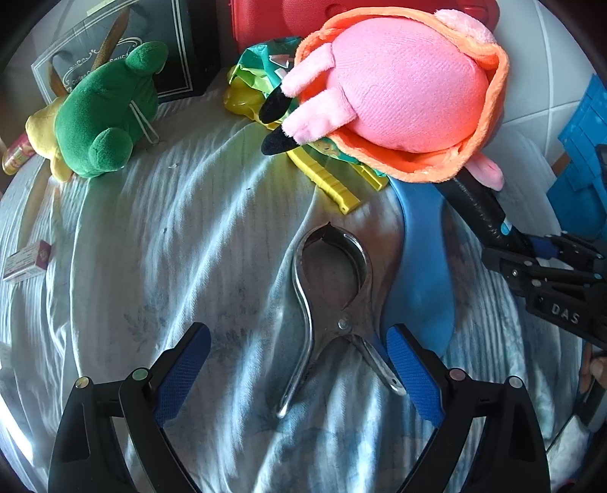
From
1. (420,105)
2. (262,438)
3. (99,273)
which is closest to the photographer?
(420,105)

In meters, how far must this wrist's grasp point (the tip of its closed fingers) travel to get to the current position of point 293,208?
0.072

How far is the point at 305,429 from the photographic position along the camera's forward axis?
0.101m

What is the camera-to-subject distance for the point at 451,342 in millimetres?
126

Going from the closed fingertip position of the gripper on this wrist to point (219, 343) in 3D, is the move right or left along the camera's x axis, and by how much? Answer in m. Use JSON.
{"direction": "left", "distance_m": 0.043}

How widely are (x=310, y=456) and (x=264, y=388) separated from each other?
49 millimetres

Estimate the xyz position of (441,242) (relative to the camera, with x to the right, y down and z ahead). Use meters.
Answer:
(0.098, -0.012, 0.141)

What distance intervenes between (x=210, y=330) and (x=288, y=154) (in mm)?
138

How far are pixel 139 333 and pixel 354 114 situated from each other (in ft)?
0.556

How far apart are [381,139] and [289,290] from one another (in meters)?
0.093

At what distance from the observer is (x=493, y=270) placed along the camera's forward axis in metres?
0.139

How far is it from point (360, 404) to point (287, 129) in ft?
0.508

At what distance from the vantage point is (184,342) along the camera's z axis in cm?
8.8

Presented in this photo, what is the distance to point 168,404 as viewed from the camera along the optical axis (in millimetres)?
63

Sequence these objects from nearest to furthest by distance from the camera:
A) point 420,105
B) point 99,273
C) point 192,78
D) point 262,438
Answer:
point 420,105 → point 262,438 → point 99,273 → point 192,78

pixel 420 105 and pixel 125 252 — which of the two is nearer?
pixel 420 105

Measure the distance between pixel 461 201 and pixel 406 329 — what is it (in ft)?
0.380

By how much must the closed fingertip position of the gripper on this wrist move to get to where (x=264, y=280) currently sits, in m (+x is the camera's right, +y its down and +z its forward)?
(-0.019, -0.022, 0.001)

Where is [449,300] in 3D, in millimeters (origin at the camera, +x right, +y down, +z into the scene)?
(96, 26, 126)

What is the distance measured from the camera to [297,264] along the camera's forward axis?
122mm

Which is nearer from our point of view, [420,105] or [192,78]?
[420,105]

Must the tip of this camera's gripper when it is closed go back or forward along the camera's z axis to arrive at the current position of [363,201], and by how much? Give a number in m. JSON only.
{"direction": "forward", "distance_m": 0.029}

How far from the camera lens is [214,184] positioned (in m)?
0.157

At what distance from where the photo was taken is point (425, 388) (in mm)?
68

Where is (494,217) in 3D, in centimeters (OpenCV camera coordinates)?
(14.7, -3.2, 12.9)

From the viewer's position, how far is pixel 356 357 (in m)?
0.118
